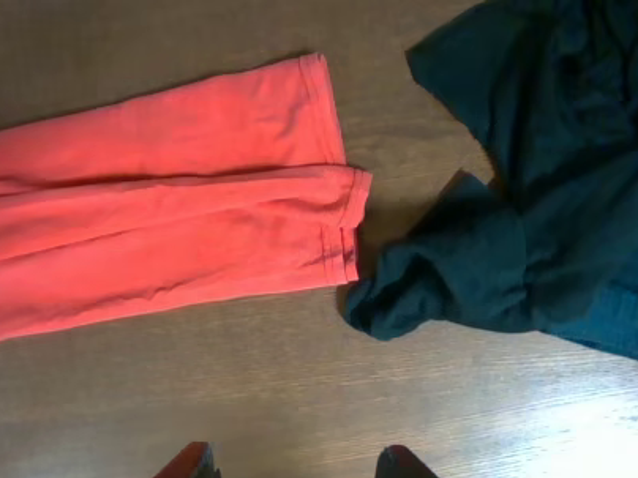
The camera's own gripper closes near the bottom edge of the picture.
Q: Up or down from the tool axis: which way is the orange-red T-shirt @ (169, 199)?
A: down
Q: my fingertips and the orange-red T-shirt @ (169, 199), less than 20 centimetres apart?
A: no
